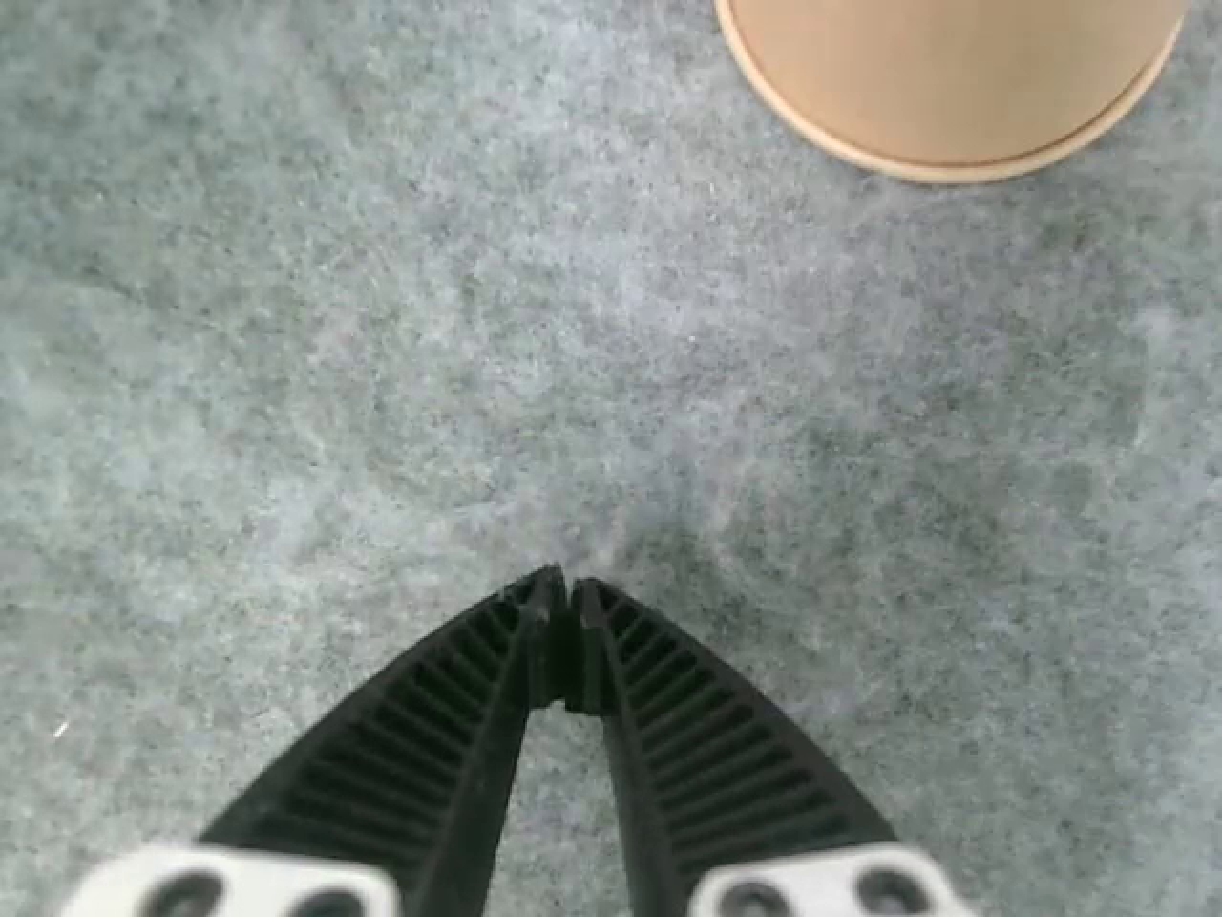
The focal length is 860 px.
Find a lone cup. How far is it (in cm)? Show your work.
Position in the image: (955, 79)
Edge pixels: (757, 91), (1144, 91)
Span in the image = 1144 - 757 = 387 px
Actual span ≈ 6.1 cm
Distance from the camera = focal length * actual span / span in the image = 860 * 6.1 / 387 = 13.6 cm
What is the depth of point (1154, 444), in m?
0.136
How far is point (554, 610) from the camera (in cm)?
12.1
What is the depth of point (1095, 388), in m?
0.137
